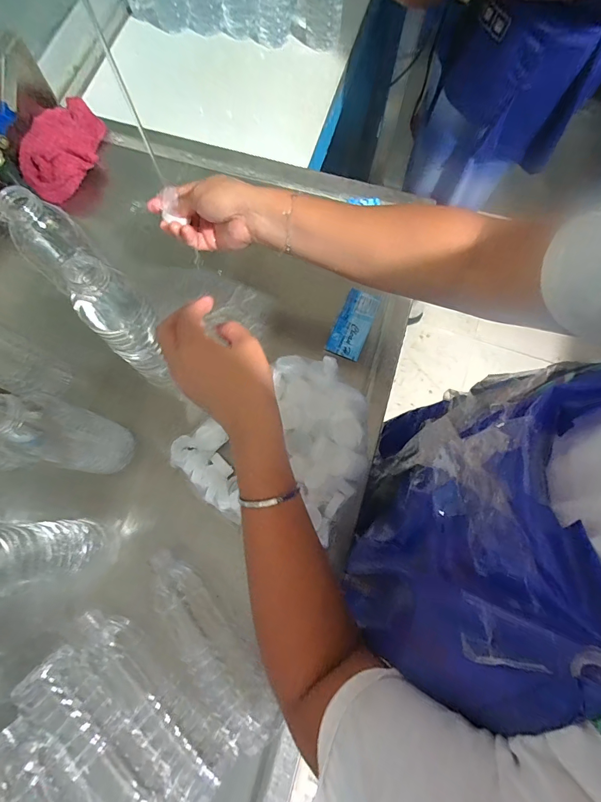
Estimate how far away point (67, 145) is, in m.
0.512
